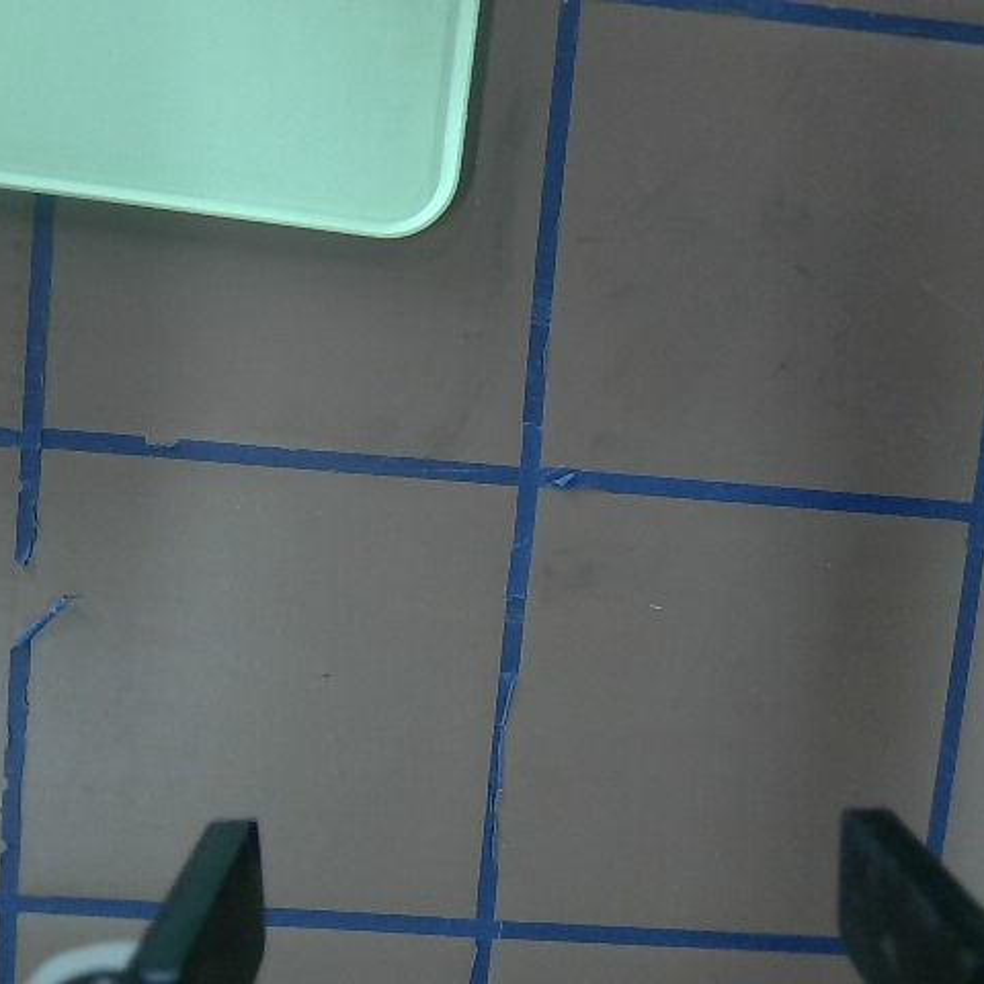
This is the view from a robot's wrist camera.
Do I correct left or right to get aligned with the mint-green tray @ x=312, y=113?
left
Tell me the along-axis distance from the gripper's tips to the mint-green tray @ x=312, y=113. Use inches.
12.4
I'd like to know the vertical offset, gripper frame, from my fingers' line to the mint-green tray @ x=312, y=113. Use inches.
up 8.2
